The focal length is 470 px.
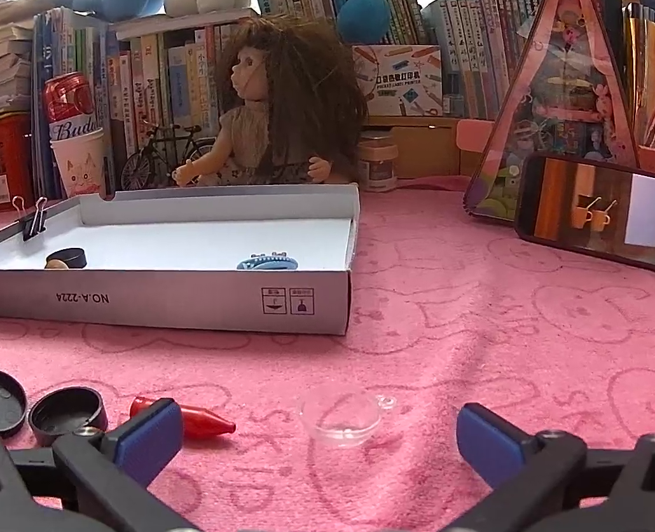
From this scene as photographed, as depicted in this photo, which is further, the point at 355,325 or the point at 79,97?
the point at 79,97

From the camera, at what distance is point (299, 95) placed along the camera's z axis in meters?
0.483

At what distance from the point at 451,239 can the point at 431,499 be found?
0.288 metres

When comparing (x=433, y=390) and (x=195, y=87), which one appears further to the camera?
(x=195, y=87)

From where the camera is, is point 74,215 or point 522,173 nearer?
point 522,173

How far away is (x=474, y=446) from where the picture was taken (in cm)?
11.7

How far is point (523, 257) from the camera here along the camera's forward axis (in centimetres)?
35.3

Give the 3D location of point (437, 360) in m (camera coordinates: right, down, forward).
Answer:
(0.052, 0.044, 0.218)

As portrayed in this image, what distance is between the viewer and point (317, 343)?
0.239 metres

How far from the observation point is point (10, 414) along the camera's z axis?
16.7cm

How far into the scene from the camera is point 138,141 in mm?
641

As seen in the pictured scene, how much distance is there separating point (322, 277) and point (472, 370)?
0.086 metres

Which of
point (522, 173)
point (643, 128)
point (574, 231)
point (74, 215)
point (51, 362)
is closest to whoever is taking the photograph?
point (51, 362)

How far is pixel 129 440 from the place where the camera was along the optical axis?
0.097 m

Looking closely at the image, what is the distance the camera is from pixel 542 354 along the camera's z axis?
0.220m

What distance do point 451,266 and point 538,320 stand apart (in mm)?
93

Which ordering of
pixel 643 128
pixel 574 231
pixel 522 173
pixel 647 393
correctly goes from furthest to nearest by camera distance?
pixel 643 128 → pixel 522 173 → pixel 574 231 → pixel 647 393

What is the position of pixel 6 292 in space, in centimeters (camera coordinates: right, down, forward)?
(-20.3, 1.4, 25.1)

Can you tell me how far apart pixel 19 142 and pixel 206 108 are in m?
0.299

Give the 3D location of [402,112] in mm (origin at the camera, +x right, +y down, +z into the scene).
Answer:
(98, -203, 599)

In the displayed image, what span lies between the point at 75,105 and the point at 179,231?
0.942 feet

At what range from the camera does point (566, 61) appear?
0.364 metres

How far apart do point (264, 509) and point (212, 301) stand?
12.7cm
